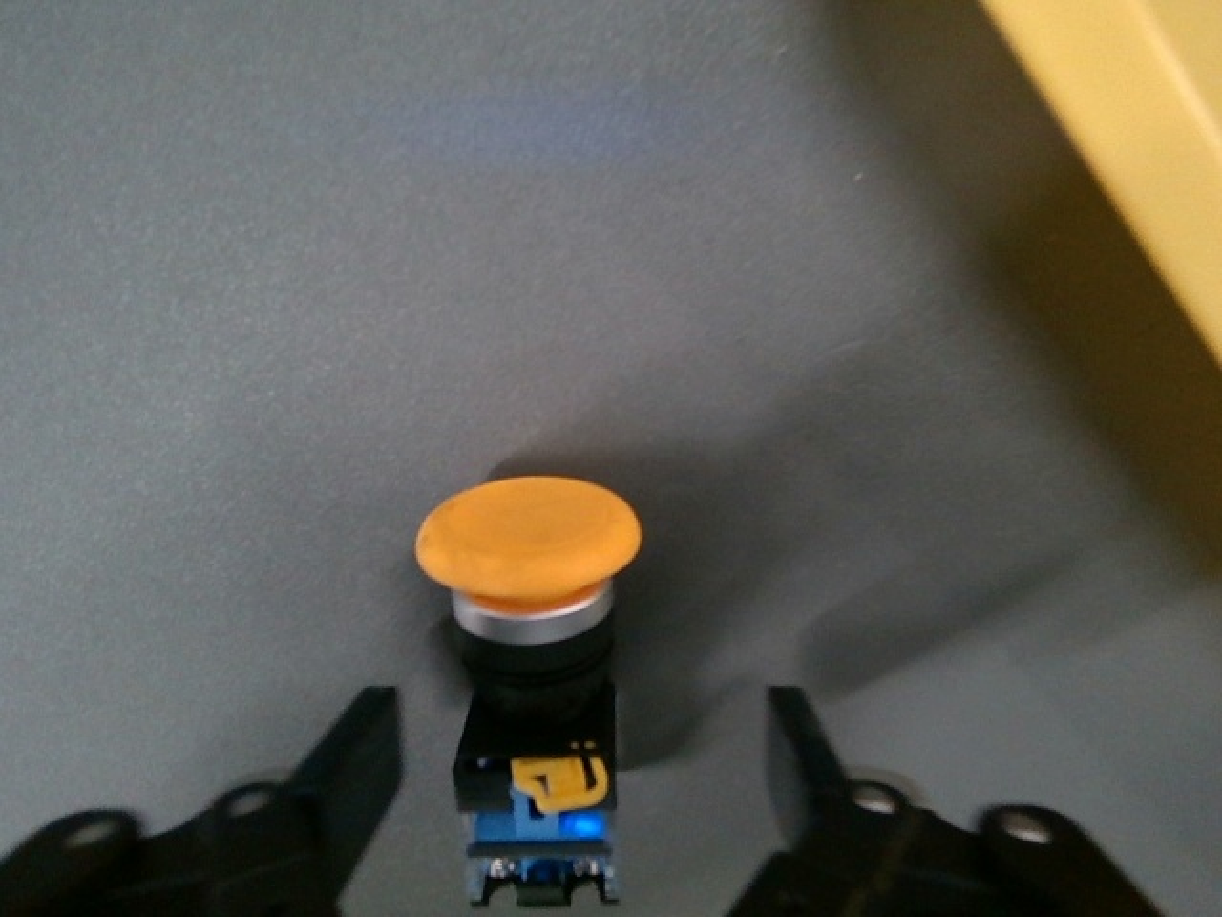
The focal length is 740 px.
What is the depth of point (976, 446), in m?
0.144
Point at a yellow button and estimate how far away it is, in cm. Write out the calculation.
Location: (524, 543)
Edges: (426, 572), (630, 508)
Size in the image = sqrt((630 - 426)**2 + (572 - 508)**2) = 214 px
Real size ~ 3.6 cm
Distance from the camera = focal length * real size / size in the image = 740 * 3.6 / 214 = 12.4 cm
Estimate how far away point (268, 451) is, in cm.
14.1
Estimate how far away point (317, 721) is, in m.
0.163
